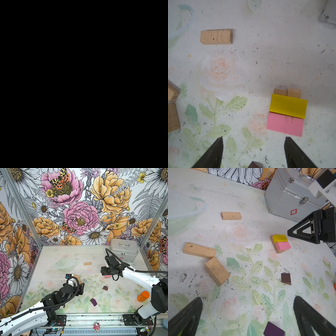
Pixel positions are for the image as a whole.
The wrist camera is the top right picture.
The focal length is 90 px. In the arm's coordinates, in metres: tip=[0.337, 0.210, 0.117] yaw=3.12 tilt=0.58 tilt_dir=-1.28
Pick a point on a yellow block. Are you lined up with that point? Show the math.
Yellow block: pixel (287, 106)
Spot straight below the gripper: (263, 118)
Offset right in the image ≈ 0.046 m
Offset up in the image ≈ 0.026 m
Image right, in the arm's axes = (cos(yaw), sin(yaw)) = (cos(3.12), sin(3.12)) = (-1.000, 0.022)
Image up, in the arm's axes = (-sin(yaw), cos(yaw)) = (-0.022, -1.000)
Move = offset right × image right + offset up × image up = 0.046 × (-1.000, 0.022) + 0.026 × (-0.022, -1.000) = (-0.047, -0.025) m
Target = tip + move = (0.337, 0.210) + (-0.047, -0.025) = (0.290, 0.185) m
Length of the move = √((-0.047)² + (-0.025)²) = 0.053 m
Lined up (within 0.02 m)? 0.053 ≥ 0.02, so no
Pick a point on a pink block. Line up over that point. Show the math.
Pink block: pixel (284, 124)
Spot straight below the gripper: (263, 118)
Offset right in the image ≈ 0.041 m
Offset up in the image ≈ -0.002 m
Image right, in the arm's axes = (cos(yaw), sin(yaw)) = (cos(3.12), sin(3.12)) = (-1.000, 0.022)
Image up, in the arm's axes = (-sin(yaw), cos(yaw)) = (-0.022, -1.000)
Move = offset right × image right + offset up × image up = 0.041 × (-1.000, 0.022) + (-0.002) × (-0.022, -1.000) = (-0.041, 0.003) m
Target = tip + move = (0.337, 0.210) + (-0.041, 0.003) = (0.296, 0.213) m
Length of the move = √((-0.041)² + 0.003²) = 0.041 m
Lined up before the move (within 0.02 m)? 0.041 ≥ 0.02, so no
